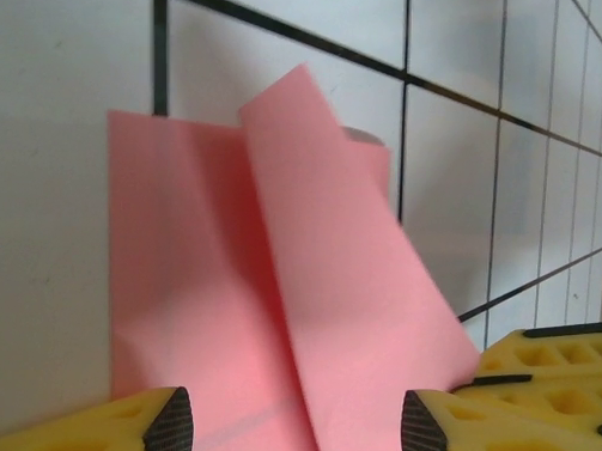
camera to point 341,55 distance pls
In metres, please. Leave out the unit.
0.14

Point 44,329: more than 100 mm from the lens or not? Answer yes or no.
no

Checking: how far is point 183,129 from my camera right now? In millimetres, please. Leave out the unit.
99

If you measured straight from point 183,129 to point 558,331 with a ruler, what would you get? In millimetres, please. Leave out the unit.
137

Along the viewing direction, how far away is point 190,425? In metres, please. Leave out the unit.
0.09

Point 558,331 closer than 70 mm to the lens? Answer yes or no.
no

